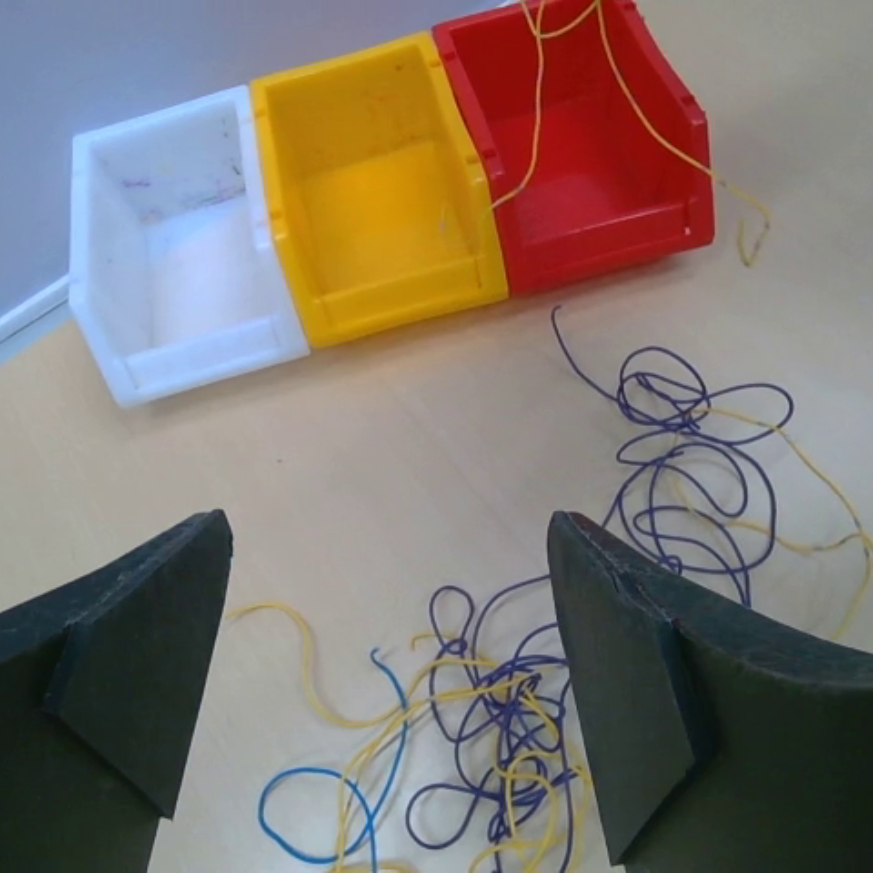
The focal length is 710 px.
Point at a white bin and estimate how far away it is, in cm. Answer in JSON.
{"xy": [180, 301], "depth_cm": 48.6}
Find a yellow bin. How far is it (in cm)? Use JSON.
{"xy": [375, 180], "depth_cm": 50.2}
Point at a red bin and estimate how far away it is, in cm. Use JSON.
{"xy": [641, 213], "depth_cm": 40.0}
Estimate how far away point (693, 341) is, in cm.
41.1
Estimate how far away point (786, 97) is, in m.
0.48
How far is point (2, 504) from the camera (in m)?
0.44
